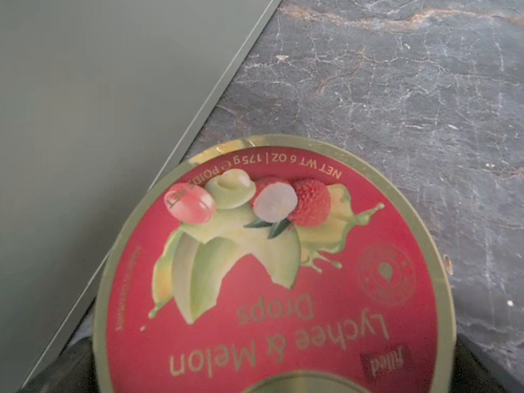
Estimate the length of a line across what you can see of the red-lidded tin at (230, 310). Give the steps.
Actual span ~ 9.3 cm
Edges: (98, 310), (452, 310)
Apparent span = 452 - 98 = 354 px
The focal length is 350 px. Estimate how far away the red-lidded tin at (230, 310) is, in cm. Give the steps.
Depth = focal length * actual span / apparent span = 350 * 9.3 / 354 = 9.2 cm
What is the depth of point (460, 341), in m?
0.09
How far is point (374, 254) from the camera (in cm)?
9.5
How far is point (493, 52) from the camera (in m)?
0.20
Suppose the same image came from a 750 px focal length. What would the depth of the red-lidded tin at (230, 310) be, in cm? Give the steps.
Depth = focal length * actual span / apparent span = 750 * 9.3 / 354 = 19.7 cm
